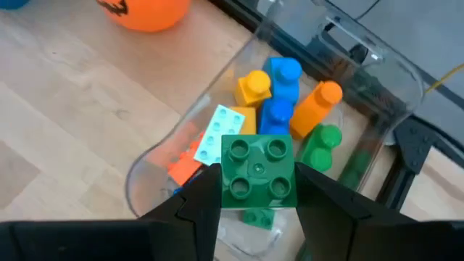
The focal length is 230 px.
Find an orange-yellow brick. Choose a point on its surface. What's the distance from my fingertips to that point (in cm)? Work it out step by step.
Where the fingertips would meet: pixel (255, 171), depth: about 10.9 cm
Orange-yellow brick: pixel (254, 86), depth: about 24.6 cm
Ahead = object depth - fingertip depth = 24.6 - 10.9 = 13.7 cm
Right of the fingertips: about 1.2 cm
Down from the fingertips: about -6.6 cm
Total distance = sqrt(ahead^2 + right^2 + down^2) = sqrt(13.7^2 + 1.2^2 + (-6.6)^2) = 15.3 cm
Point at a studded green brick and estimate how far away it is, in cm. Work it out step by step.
Position in the image: (258, 217)
Edge pixels: (243, 215), (272, 219)
Apparent size = sqrt((272 - 243)^2 + (219 - 215)^2) = 29 px
Real size: about 3.1 cm
Distance = focal length * real size / apparent size = 230 * 3.1 / 29 = 24.6 cm
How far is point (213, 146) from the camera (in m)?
0.236
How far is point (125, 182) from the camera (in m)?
0.257
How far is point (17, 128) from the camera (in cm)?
25.3
